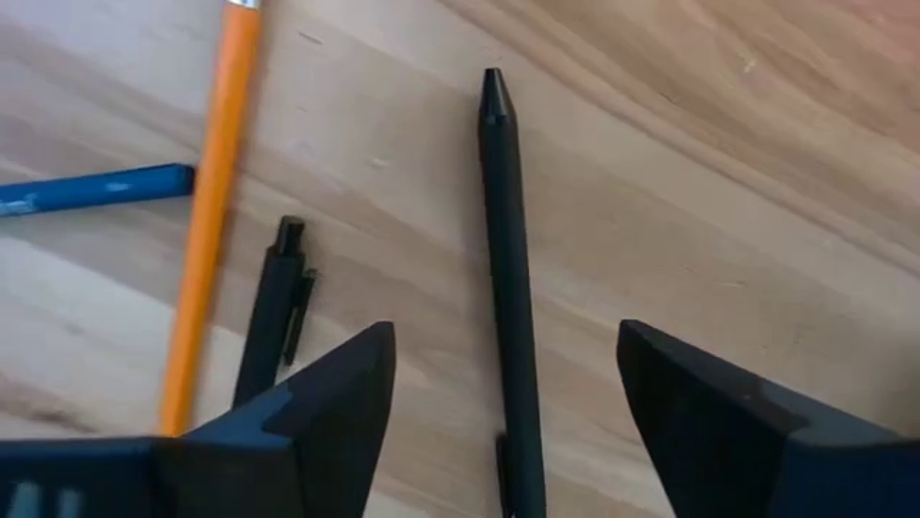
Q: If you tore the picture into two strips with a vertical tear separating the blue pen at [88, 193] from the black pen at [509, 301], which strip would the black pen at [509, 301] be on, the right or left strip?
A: right
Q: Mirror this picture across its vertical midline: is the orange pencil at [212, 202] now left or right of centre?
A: right
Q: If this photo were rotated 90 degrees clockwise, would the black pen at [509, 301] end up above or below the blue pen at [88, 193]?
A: below
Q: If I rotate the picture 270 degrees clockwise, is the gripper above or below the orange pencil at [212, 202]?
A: above
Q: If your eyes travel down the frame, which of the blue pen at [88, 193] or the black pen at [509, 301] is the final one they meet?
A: the black pen
